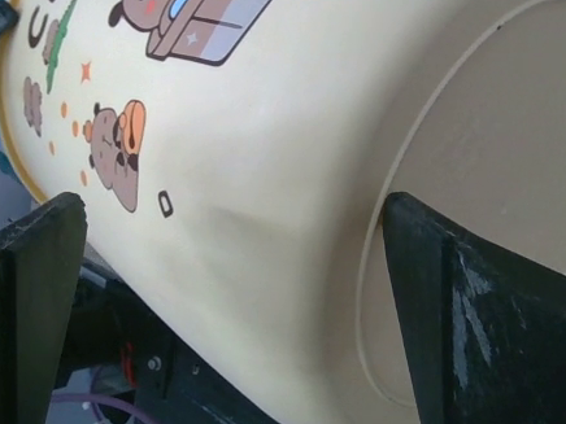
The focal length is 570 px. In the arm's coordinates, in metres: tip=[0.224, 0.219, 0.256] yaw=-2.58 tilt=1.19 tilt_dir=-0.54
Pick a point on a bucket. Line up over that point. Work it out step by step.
Bucket: pixel (294, 48)
Going straight down, the gripper lands at: (238, 202)
Gap right in the image ~ 0.013 m
Gap up in the image ~ 0.040 m
Image right, in the arm's axes = (cos(yaw), sin(yaw)) = (cos(-2.58), sin(-2.58)) = (-0.846, -0.533)
Image up, in the arm's axes = (-sin(yaw), cos(yaw)) = (0.533, -0.846)
Move = gap right * image right + gap up * image up = 0.013 * (-0.846, -0.533) + 0.040 * (0.533, -0.846) = (0.010, -0.041) m
Goal = tip + move = (0.224, 0.219) + (0.010, -0.041) = (0.234, 0.178) m
Length of the move = sqrt(0.010**2 + (-0.041)**2) = 0.042 m
Lined up before moving (within 0.02 m)? 0.042 >= 0.02, so no
